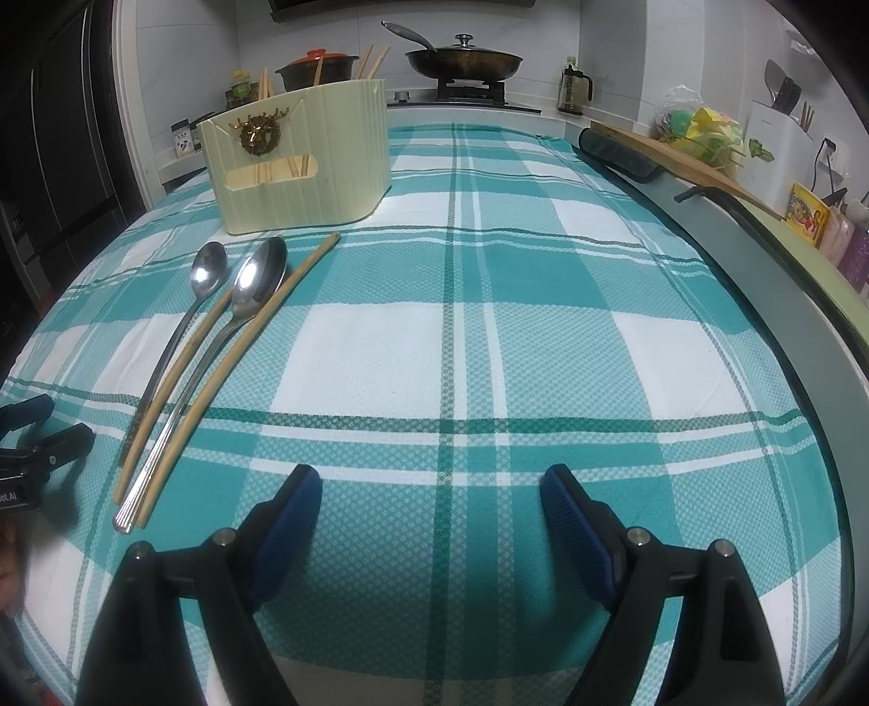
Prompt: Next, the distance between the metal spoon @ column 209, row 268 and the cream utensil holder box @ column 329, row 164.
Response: 4.7 in

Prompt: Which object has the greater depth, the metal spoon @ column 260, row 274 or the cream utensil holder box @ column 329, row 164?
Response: the cream utensil holder box

